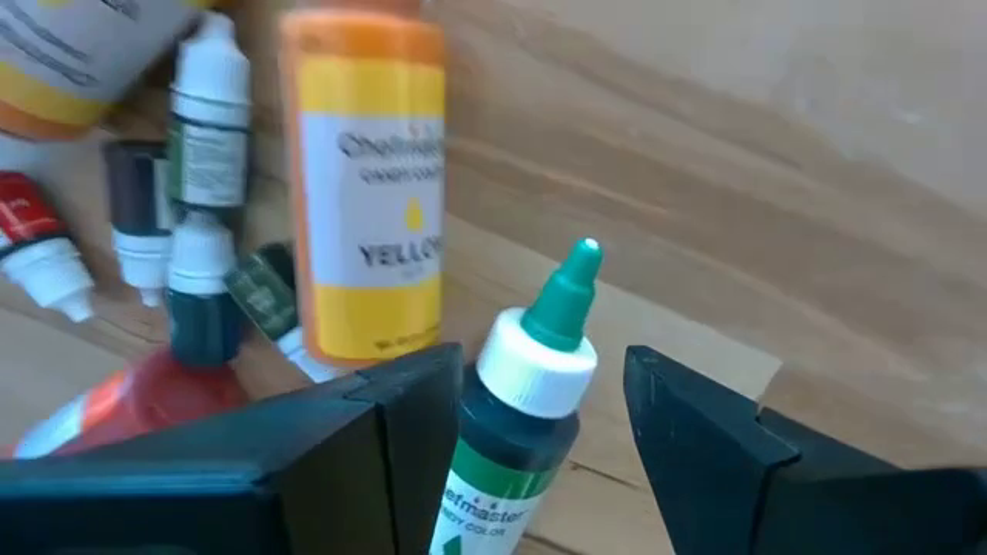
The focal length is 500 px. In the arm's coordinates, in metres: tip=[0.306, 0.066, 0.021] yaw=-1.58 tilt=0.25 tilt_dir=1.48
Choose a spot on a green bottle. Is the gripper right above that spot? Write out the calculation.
Green bottle: at (523, 417)
Where the gripper would land: (555, 355)
Error right in the image ≈ -0.007 m
Error up in the image ≈ -0.015 m
Image right, in the arm's axes = (cos(yaw), sin(yaw)) = (cos(-1.58), sin(-1.58)) = (-0.009, -1.000)
Image up, in the arm's axes = (-sin(yaw), cos(yaw)) = (1.000, -0.009)
Move = error right × image right + error up × image up = -0.007 × (-0.009, -1.000) + (-0.015) × (1.000, -0.009) = (-0.015, 0.007) m
Target = tip + move = (0.306, 0.066) + (-0.015, 0.007) = (0.291, 0.073) m
Distance to move = √((-0.015)² + 0.007²) = 0.017 m
Lined up (within 0.02 m)? 0.017 < 0.02, so yes
